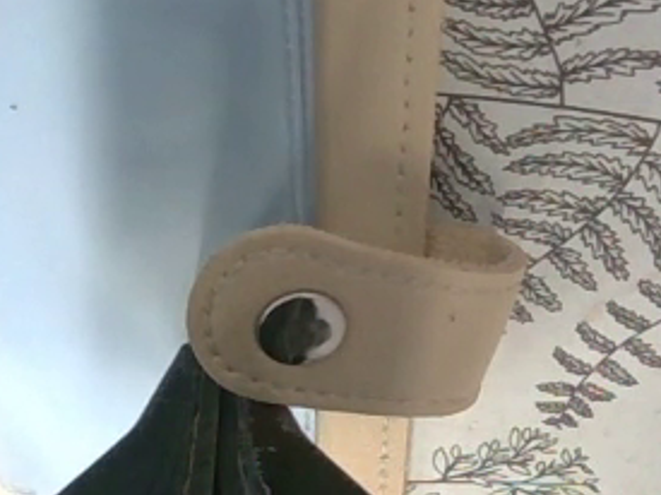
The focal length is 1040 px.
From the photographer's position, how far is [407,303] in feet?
0.41

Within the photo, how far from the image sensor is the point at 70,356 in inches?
5.88

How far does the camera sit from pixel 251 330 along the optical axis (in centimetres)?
12.0

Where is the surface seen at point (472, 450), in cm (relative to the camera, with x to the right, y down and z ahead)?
(2.1, 3.0, 15.8)

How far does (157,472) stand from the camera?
0.313 ft

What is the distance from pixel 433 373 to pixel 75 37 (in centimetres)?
6.0

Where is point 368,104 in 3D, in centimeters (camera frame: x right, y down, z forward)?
(0.4, -1.7, 12.3)

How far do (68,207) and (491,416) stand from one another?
6.8cm

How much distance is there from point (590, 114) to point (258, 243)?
0.139 ft

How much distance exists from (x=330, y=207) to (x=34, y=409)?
0.06 metres

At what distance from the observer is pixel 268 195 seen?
0.13 metres

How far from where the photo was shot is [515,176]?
0.432ft

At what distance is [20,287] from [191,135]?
0.04m

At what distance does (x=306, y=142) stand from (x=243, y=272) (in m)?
0.02

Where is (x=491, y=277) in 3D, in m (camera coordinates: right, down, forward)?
(0.019, 0.004, 0.128)

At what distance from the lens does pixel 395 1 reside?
0.12m

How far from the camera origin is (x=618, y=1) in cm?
11.8

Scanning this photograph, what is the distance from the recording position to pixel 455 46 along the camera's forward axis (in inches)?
4.85
